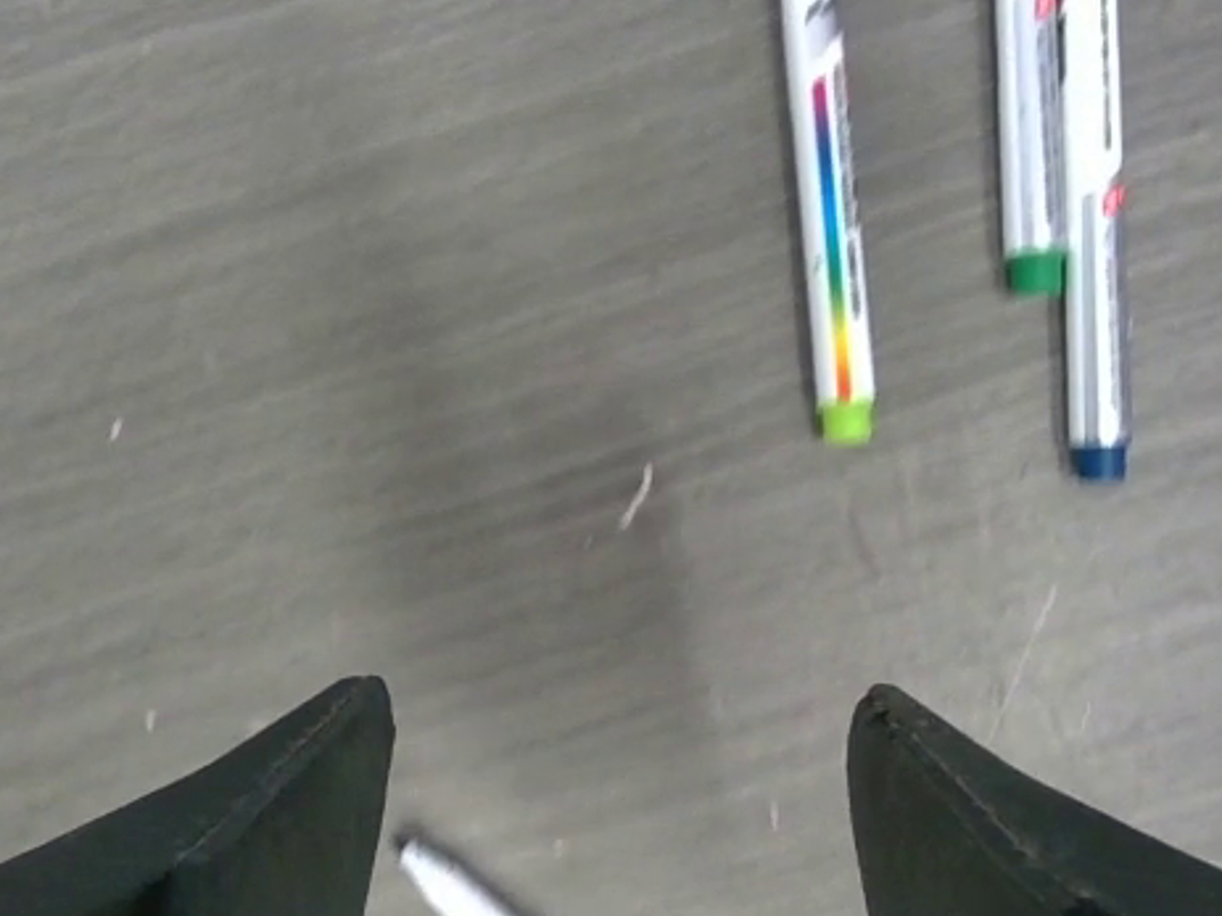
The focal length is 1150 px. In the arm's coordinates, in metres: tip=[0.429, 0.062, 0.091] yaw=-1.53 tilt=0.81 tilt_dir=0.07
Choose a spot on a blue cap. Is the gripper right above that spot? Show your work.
Blue cap: at (1101, 460)
Going straight down, the gripper lands at: (626, 639)
Offset right in the picture: about 0.087 m
Offset up in the picture: about 0.033 m
Picture right, in the arm's axes = (cos(yaw), sin(yaw)) = (cos(-1.53), sin(-1.53)) = (0.041, -0.999)
Picture up, in the arm's axes = (-sin(yaw), cos(yaw)) = (0.999, 0.041)
Move = offset right * picture right + offset up * picture up = 0.087 * (0.041, -0.999) + 0.033 * (0.999, 0.041) = (0.037, -0.086) m
Goal = tip + move = (0.429, 0.062) + (0.037, -0.086) = (0.466, -0.024) m
Distance to move = sqrt(0.037^2 + (-0.086)^2) = 0.094 m
Lined up (within 0.02 m)? 0.094 >= 0.02, so no
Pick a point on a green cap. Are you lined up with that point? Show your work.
Green cap: at (1030, 270)
Going straight down, the gripper lands at: (626, 639)
Offset right in the picture: about 0.073 m
Offset up in the picture: about 0.068 m
Picture right, in the arm's axes = (cos(yaw), sin(yaw)) = (cos(-1.53), sin(-1.53)) = (0.041, -0.999)
Picture up, in the arm's axes = (-sin(yaw), cos(yaw)) = (0.999, 0.041)
Move = offset right * picture right + offset up * picture up = 0.073 * (0.041, -0.999) + 0.068 * (0.999, 0.041) = (0.071, -0.070) m
Goal = tip + move = (0.429, 0.062) + (0.071, -0.070) = (0.500, -0.008) m
Distance to move = sqrt(0.071^2 + (-0.070)^2) = 0.100 m
Lined up (within 0.02 m)? 0.100 >= 0.02, so no
